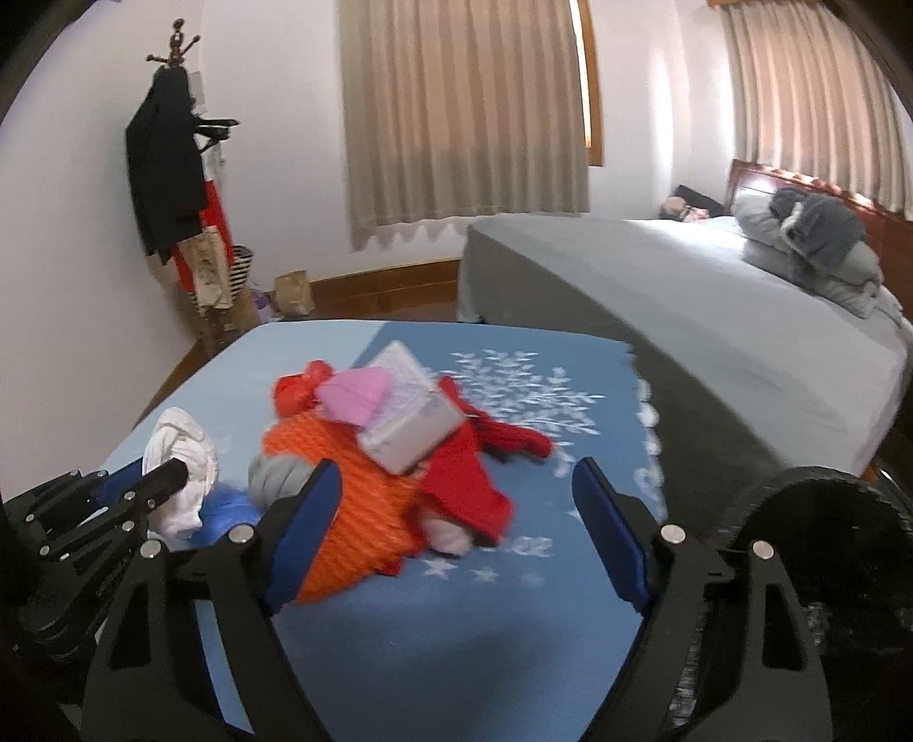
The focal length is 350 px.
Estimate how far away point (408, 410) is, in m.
0.199
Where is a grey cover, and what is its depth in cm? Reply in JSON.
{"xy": [734, 374], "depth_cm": 42.1}
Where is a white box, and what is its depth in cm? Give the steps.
Location: (416, 418)
Edge pixels: (357, 441), (432, 378)
Apparent size = sqrt((432 - 357)^2 + (441 - 378)^2) = 98 px
True size ≈ 5.8 cm
Distance from the camera = focal length * true size / apparent size = 350 * 5.8 / 98 = 20.7 cm
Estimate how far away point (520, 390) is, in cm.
34.2
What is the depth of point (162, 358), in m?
1.110
